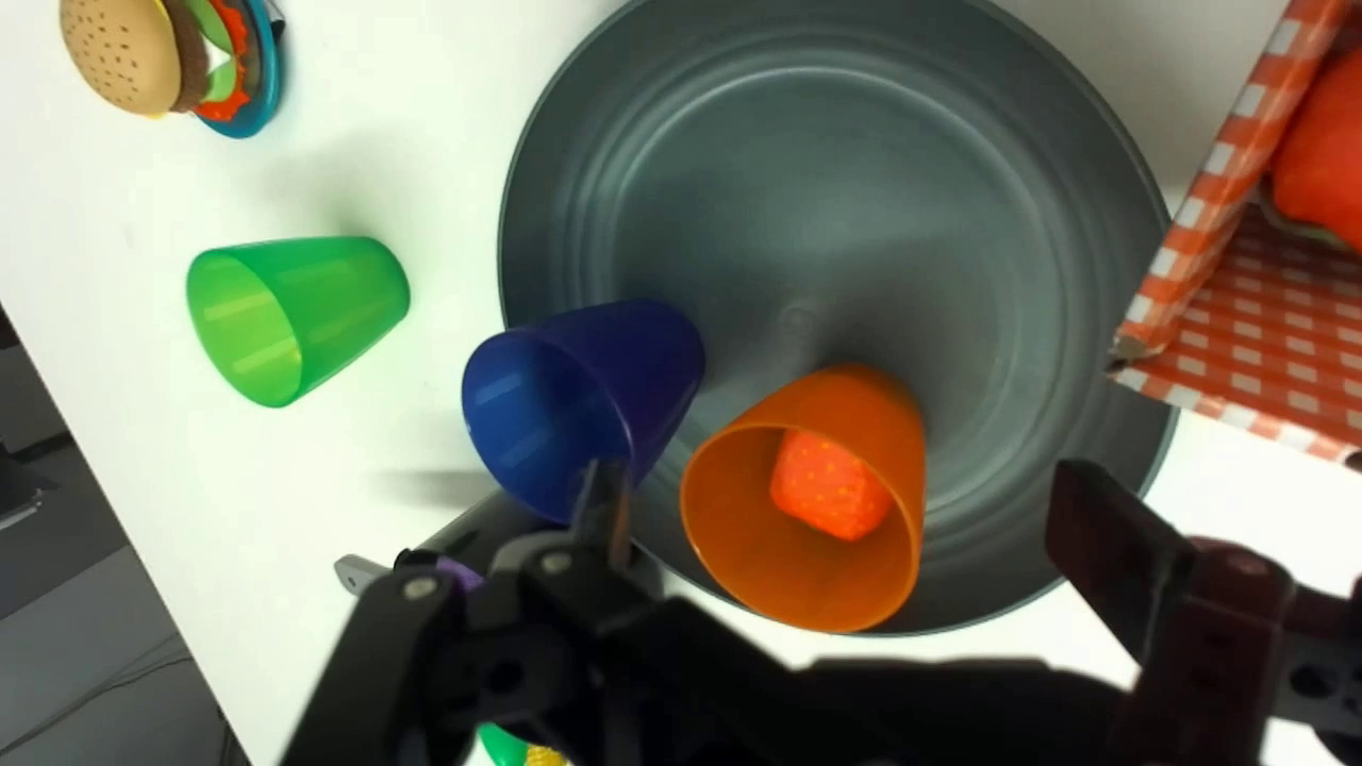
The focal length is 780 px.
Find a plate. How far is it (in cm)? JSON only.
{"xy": [844, 171], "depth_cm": 27.4}
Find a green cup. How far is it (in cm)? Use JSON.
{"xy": [295, 299], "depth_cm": 34.7}
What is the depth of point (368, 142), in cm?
38.7
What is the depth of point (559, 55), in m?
0.32
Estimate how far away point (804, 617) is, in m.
0.27
